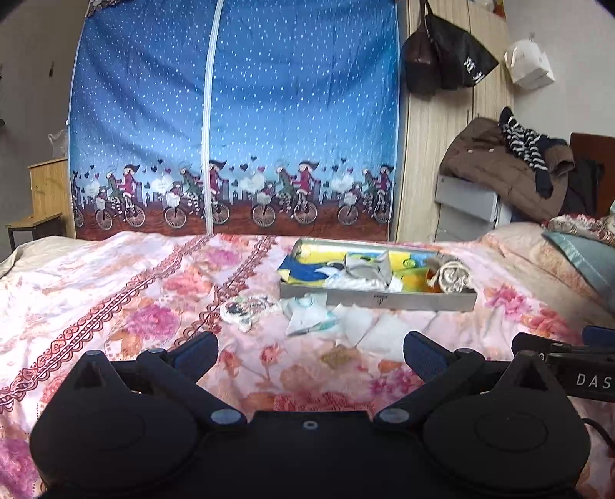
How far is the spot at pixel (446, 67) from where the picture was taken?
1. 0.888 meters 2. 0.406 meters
1

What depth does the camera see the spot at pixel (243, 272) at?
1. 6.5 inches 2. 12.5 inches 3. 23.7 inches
3

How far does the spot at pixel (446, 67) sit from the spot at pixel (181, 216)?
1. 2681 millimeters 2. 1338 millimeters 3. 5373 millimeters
2

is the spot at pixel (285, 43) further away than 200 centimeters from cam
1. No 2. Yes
1

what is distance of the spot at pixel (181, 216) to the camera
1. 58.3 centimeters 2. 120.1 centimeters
2

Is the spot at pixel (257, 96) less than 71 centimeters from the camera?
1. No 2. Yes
1

